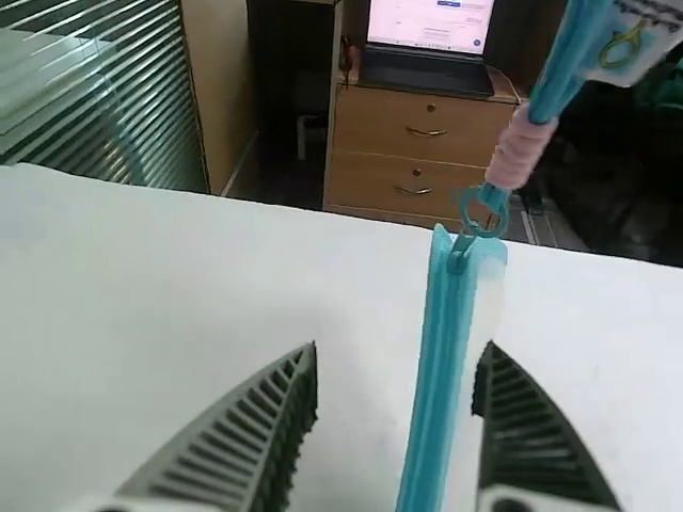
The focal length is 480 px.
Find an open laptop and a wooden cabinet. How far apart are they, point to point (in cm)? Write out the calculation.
Open laptop: at (432, 31), depth: about 146.4 cm
Wooden cabinet: at (422, 150), depth: about 145.0 cm
Difference in the image plane: about 36.5 cm
Depth difference = 146.4 - 145.0 = 1.4 cm
Straight-line distance = sqrt(difference in the image plane^2 + depth difference^2) = sqrt(36.5^2 + 1.4^2) = 36.5 cm
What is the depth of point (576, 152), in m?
2.35
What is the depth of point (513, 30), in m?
1.46
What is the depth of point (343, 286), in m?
0.53
